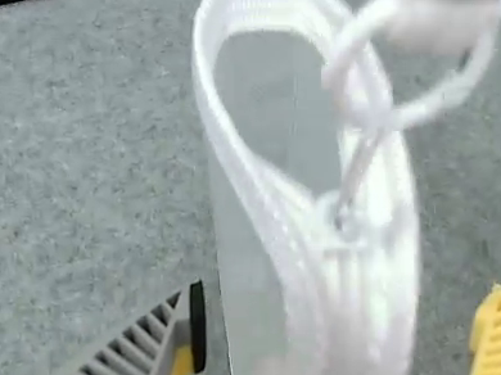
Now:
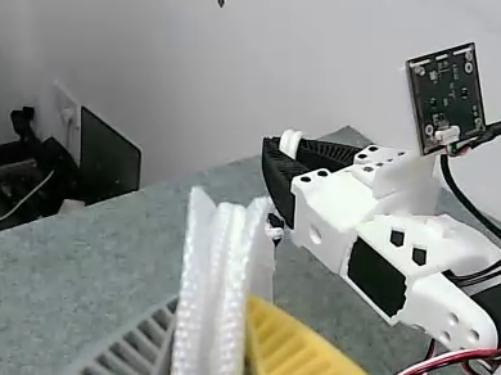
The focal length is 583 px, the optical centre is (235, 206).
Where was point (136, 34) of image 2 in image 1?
out of view
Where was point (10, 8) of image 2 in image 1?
out of view
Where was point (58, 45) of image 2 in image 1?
out of view
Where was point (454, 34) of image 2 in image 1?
out of view
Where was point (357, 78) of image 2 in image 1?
out of view
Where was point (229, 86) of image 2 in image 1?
out of view
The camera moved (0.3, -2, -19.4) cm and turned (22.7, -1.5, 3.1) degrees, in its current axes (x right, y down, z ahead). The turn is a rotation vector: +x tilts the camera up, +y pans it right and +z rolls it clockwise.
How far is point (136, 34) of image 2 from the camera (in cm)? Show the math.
Same point in image 1: out of view, so can't triangulate
Depth ~ 134.3 cm
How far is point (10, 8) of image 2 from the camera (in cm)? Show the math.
Same point in image 1: out of view, so can't triangulate
Depth ~ 168.2 cm
